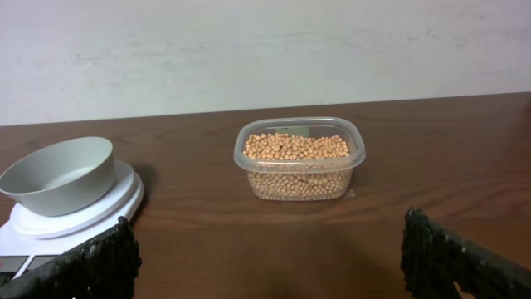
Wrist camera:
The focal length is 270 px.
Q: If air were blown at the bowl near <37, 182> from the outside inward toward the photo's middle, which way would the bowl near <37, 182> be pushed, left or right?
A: Right
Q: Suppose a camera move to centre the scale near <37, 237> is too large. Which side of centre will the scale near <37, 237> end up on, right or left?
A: Right
